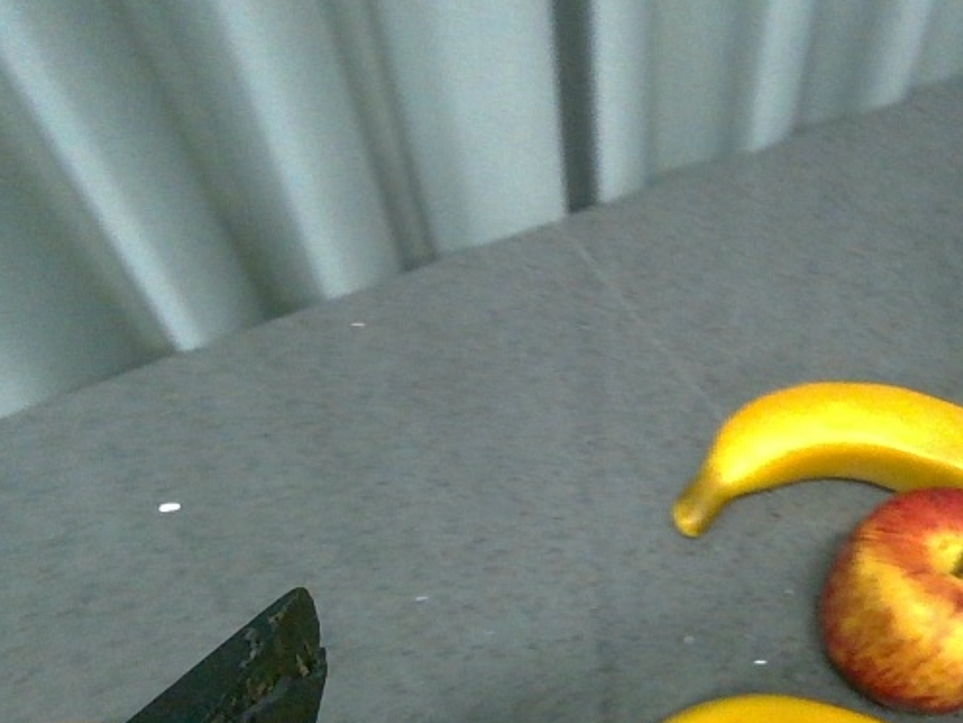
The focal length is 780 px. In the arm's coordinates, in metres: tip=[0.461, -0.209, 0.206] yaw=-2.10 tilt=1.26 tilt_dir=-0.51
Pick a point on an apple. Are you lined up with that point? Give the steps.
Apple: pixel (929, 590)
Going straight down, the gripper lands: below the picture
Offset right in the picture: about 0.097 m
Offset up in the picture: about 0.073 m
Picture right, in the arm's axes = (cos(yaw), sin(yaw)) = (cos(-2.10), sin(-2.10)) = (-0.505, -0.863)
Picture up, in the arm's axes = (-sin(yaw), cos(yaw)) = (0.863, -0.505)
Move = offset right * picture right + offset up * picture up = 0.097 * (-0.505, -0.863) + 0.073 * (0.863, -0.505) = (0.014, -0.121) m
Goal = tip + move = (0.461, -0.209) + (0.014, -0.121) = (0.475, -0.330) m
Length of the move = sqrt(0.014^2 + (-0.121)^2) = 0.122 m
Lined up (within 0.02 m)? 0.122 >= 0.02, so no
